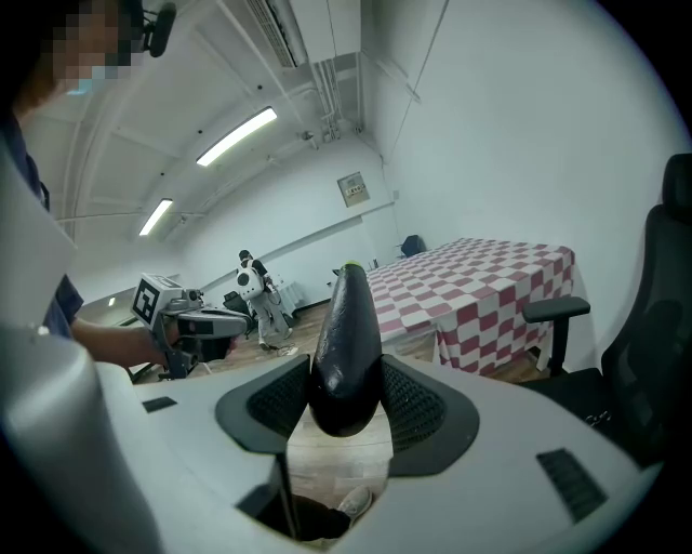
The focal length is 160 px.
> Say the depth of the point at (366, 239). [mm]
3068 mm or so.
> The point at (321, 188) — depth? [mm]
2877 mm, roughly.
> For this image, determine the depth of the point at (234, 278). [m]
It's about 3.474 m away.
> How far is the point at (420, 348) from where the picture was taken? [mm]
Roughly 513 mm from the viewpoint.
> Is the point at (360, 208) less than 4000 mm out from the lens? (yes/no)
Yes.
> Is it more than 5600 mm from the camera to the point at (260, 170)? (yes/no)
No.
